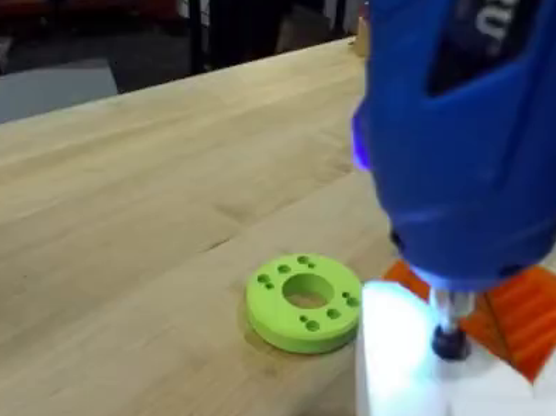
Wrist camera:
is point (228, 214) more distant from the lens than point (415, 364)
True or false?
true
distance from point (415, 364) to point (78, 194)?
42.9 centimeters
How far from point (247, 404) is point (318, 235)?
16.9 centimeters
